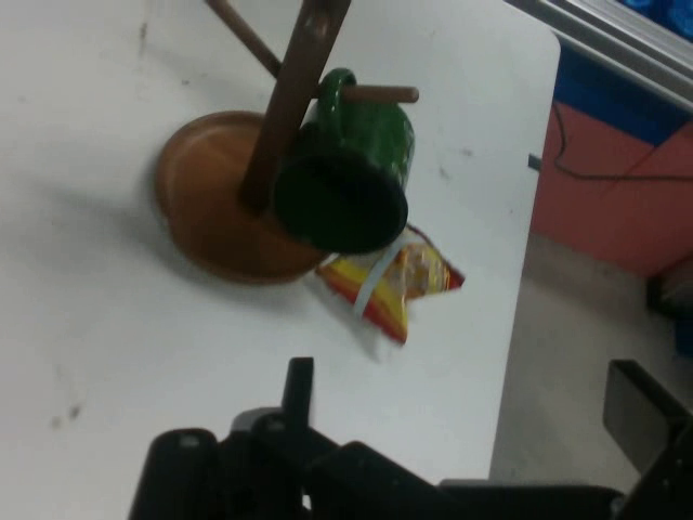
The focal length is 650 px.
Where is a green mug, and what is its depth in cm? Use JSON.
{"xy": [338, 194], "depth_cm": 46.5}
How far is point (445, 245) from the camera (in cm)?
56.1
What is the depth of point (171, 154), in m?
0.488
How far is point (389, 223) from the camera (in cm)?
42.9
